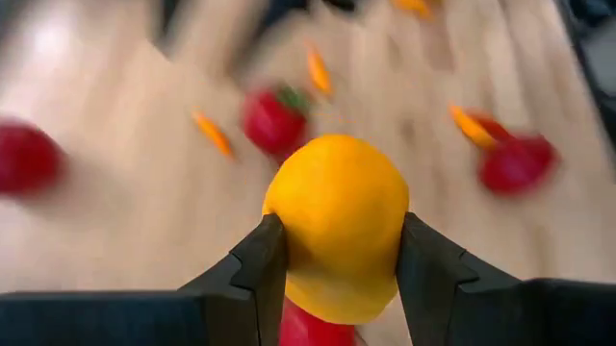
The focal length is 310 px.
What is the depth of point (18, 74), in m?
0.33
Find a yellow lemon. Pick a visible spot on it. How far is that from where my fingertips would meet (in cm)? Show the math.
Where the fingertips would meet: pixel (338, 230), depth ≈ 11.0 cm
Yellow lemon: pixel (337, 196), depth ≈ 9.6 cm
Forward = object depth − fingertip depth = 9.6 − 11.0 = -1.4 cm
Right of the fingertips ≈ -0.2 cm
Down from the fingertips ≈ -1.3 cm
Total distance = √(forward² + right² + down²) = √((-1.4)² + (-0.2)² + (-1.3)²) = 1.9 cm
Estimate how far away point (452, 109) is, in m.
0.37
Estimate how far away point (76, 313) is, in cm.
3.5
